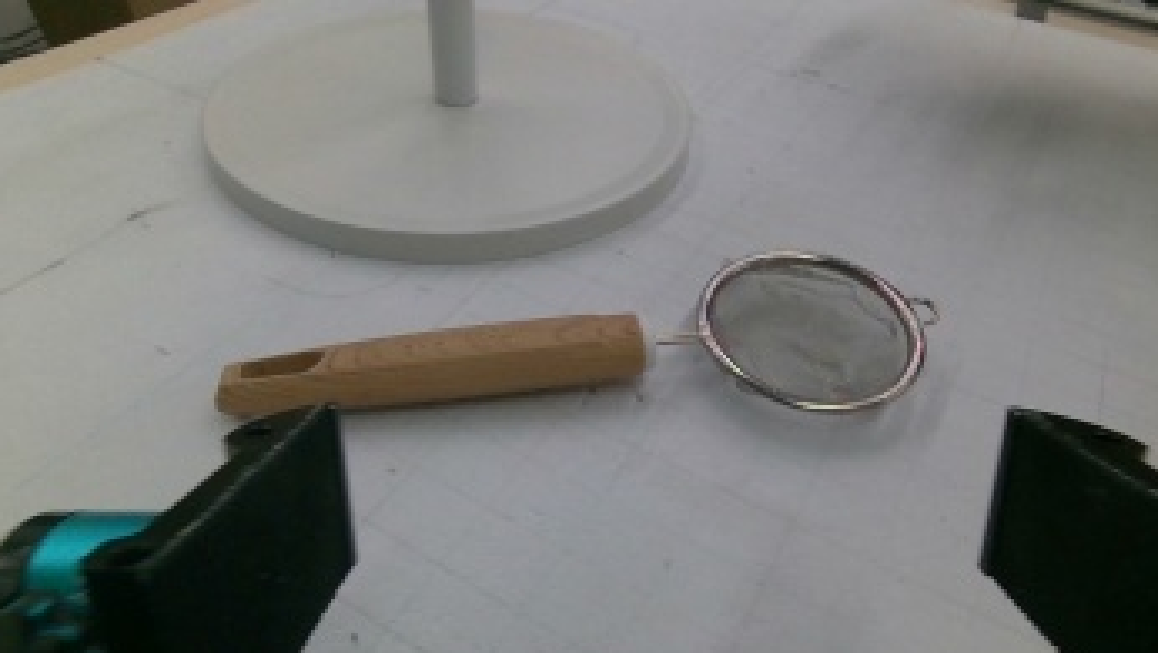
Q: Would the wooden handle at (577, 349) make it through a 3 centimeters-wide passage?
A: yes
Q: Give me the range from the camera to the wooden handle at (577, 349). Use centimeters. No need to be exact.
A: 21 centimeters
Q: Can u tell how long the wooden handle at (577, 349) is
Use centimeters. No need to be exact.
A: 12 centimeters
